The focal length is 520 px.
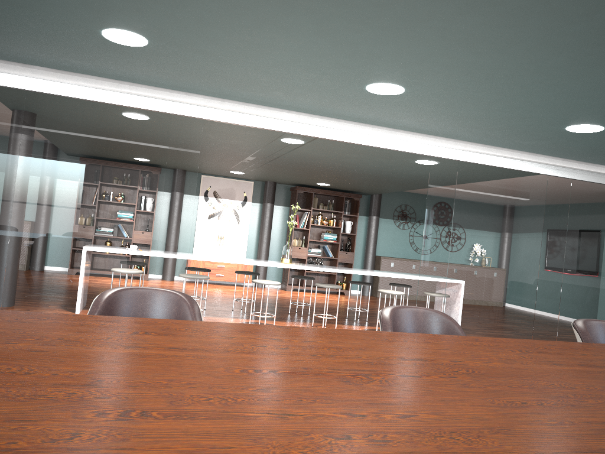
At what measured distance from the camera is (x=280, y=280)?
407 inches

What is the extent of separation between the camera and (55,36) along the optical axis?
3.02 meters

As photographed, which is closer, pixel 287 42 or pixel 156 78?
pixel 287 42

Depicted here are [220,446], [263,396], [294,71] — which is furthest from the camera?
[294,71]

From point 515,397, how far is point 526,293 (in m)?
4.07

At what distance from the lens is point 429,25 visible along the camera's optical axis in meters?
2.33

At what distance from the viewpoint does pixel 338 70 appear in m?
3.09

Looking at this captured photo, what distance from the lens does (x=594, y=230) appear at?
5.20 metres

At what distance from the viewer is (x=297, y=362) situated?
4.50ft

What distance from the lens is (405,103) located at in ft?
11.9

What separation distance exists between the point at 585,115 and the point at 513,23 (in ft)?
5.18

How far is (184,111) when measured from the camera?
160 inches

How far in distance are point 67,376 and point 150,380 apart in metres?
0.16

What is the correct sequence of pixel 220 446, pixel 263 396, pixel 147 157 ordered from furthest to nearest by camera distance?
pixel 147 157, pixel 263 396, pixel 220 446

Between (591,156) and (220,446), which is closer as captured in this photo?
(220,446)

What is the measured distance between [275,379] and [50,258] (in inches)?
125

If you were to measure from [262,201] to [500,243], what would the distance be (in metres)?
5.97

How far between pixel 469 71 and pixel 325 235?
290 inches

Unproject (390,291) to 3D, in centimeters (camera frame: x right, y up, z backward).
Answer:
(102, -76, -612)

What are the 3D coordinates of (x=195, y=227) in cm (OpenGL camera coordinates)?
(-202, -2, -986)

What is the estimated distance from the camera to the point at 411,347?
1.74 meters

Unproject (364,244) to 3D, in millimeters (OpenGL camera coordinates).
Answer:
(1288, -360, -10824)

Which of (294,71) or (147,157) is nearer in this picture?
(294,71)
